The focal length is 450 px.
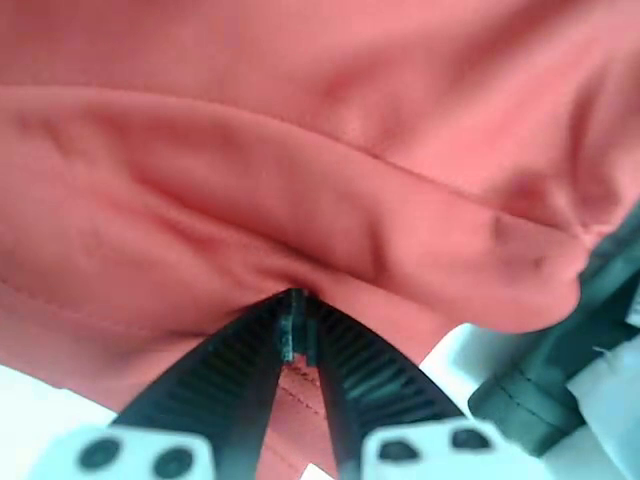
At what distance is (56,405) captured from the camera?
0.122 meters

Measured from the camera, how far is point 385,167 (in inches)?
4.29

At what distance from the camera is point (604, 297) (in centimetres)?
11.5

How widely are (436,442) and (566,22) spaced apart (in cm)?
9.6

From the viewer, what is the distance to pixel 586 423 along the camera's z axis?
12.2 centimetres

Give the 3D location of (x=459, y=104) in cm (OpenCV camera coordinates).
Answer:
(3.1, -3.2, 10.7)

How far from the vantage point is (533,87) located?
0.108 m

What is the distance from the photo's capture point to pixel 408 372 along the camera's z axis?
96 millimetres

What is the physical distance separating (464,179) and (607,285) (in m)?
0.046

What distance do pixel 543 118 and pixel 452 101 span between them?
0.024m

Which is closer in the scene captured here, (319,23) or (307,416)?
(319,23)

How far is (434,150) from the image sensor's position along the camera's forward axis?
0.357 ft

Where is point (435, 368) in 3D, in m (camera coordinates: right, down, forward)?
(0.030, 0.037, 0.130)

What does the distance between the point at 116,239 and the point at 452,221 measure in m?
0.083

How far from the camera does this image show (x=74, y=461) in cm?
7.0

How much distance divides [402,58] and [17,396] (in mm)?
133

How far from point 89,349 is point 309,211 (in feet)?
0.225

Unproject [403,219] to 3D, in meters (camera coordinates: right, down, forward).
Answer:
(0.018, -0.005, 0.111)

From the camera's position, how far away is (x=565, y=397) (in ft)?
0.389
